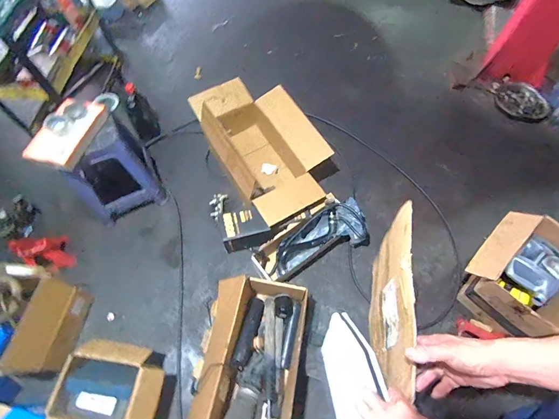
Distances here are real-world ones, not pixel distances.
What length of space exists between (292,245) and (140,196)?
845 mm

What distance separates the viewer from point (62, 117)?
1303 mm

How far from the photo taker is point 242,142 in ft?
6.041

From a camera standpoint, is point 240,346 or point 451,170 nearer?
point 240,346

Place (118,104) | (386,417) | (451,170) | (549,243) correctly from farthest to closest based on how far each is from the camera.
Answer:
(451,170) > (118,104) > (549,243) > (386,417)

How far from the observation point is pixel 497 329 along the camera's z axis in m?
1.385

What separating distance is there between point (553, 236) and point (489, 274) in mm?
400

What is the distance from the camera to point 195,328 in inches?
55.26

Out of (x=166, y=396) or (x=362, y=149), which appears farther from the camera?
(x=362, y=149)

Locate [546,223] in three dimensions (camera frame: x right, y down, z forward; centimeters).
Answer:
(117.7, 6.1, 134.5)

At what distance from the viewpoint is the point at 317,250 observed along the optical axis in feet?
4.944

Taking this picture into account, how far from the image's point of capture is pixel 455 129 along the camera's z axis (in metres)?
2.006

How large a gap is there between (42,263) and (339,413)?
150.1 centimetres

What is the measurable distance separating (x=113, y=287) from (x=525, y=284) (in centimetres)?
185.6

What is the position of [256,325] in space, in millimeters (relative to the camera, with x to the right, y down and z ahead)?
(-101, 502, 1328)

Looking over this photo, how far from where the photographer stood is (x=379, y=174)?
1.780 m

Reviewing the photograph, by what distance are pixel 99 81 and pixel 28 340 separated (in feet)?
5.520

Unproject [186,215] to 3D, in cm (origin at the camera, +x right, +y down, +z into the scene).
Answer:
(-51.1, 3.4, 167.6)

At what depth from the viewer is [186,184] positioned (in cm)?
177.3

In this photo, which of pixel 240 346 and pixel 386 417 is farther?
pixel 240 346

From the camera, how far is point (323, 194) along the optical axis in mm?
1540

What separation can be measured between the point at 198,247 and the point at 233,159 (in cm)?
49.6

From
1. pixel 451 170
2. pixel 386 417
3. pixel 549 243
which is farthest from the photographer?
pixel 451 170
